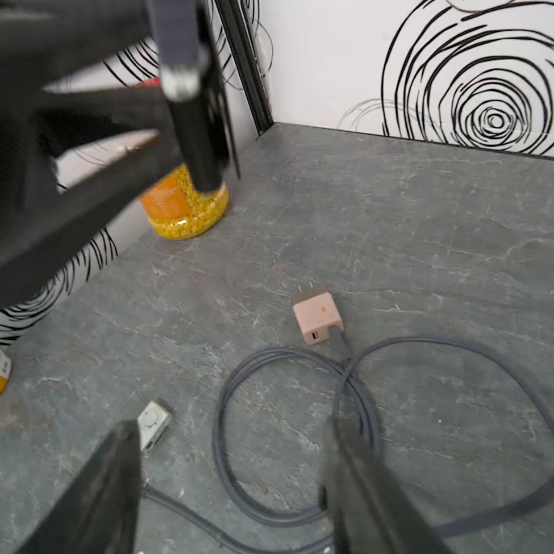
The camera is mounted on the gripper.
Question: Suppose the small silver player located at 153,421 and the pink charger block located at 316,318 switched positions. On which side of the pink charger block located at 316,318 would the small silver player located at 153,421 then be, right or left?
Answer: Right.

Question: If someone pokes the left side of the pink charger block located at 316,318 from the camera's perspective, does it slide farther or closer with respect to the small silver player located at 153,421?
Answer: Farther.

